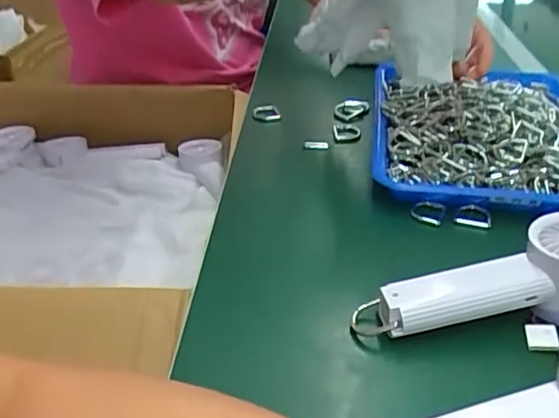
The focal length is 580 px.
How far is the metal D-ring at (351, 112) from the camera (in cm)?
70.2
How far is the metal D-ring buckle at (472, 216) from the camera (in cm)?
52.3
